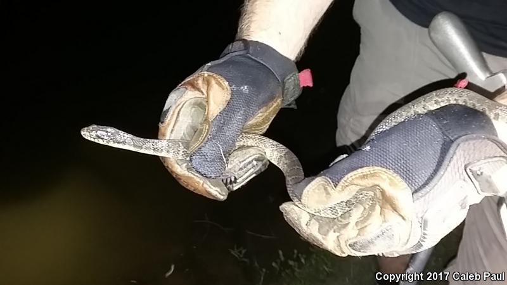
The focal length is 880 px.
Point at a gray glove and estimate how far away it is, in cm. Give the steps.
Position in the image: (227, 115)
Opposite edges: (184, 185), (270, 47)
Size in pixels = √((270 - 184)² + (185 - 47)²) = 163 px
Physical size ≈ 16.7 cm
Distance = focal length × physical size / size in pixels = 880 × 16.7 / 163 = 90.2 cm
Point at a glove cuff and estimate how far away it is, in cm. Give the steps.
Position in the image: (271, 63)
Opposite edges: (235, 41), (301, 88)
Size in pixels = √((301 - 235)² + (88 - 41)²) = 81 px
Physical size ≈ 8.7 cm
Distance = focal length × physical size / size in pixels = 880 × 8.7 / 81 = 94.5 cm
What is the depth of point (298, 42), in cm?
97.5
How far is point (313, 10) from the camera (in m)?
0.975
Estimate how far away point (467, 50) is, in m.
0.866
